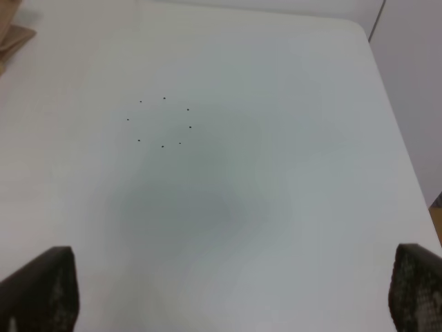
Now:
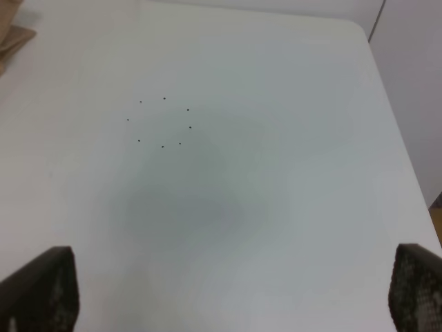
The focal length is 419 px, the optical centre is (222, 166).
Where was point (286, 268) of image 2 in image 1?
[286, 268]
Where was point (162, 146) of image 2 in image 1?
[162, 146]
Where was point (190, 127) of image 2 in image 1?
[189, 127]
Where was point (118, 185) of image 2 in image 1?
[117, 185]
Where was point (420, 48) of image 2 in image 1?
[421, 47]
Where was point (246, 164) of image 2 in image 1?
[245, 164]
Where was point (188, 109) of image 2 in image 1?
[187, 109]
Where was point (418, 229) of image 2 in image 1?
[418, 229]
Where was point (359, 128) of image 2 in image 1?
[359, 128]
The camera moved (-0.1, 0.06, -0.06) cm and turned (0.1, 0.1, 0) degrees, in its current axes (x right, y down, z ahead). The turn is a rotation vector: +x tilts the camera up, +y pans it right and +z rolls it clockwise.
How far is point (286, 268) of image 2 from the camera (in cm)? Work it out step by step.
In image 1: (286, 268)
Lens distortion: small
With the camera's turn undone = (286, 268) rotated by (-0.1, -0.1, 0) degrees = (285, 269)
Disparity in x = 285 - 286 = -1 px, too small to triangulate
Depth ≈ 40.4 cm
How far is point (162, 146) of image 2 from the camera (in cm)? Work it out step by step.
In image 1: (162, 146)
Lens distortion: small
With the camera's turn undone = (162, 146) rotated by (-0.1, -0.1, 0) degrees = (161, 147)
Disparity in x = 161 - 162 = -1 px, too small to triangulate
Depth ≈ 49.0 cm
